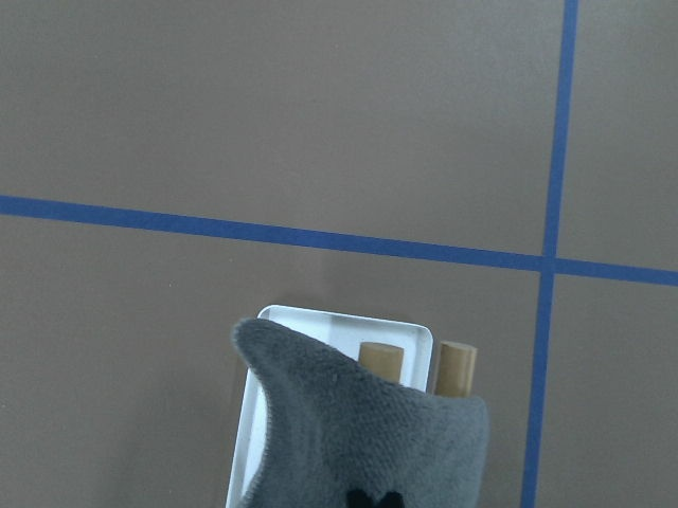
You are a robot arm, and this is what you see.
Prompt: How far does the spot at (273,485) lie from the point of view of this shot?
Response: 17.8 cm

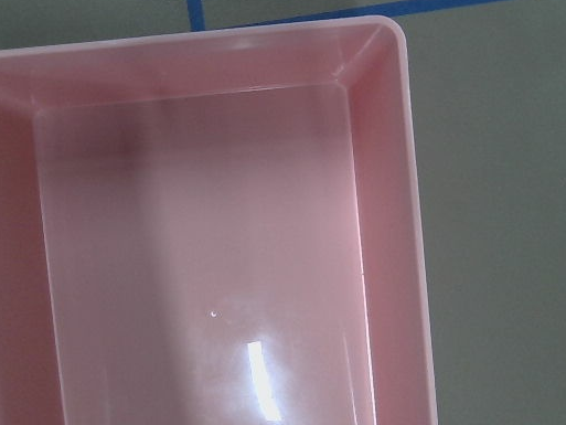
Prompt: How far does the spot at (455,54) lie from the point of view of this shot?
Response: 36.9 cm

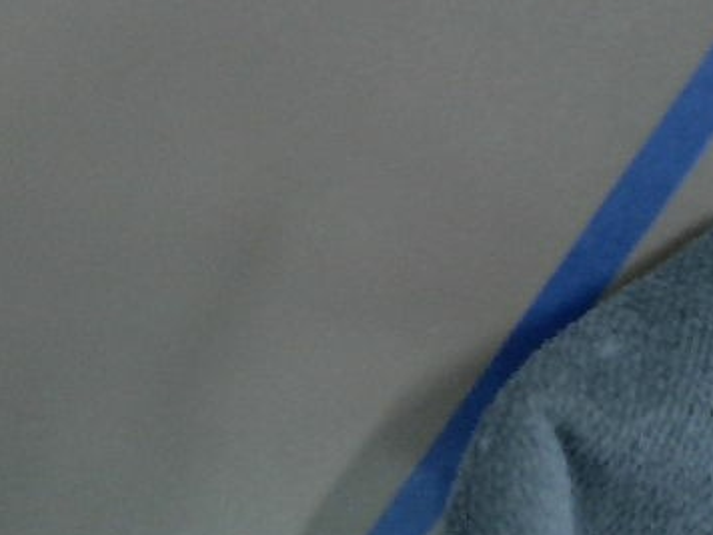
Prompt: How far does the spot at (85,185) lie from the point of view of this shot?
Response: 17.8 cm

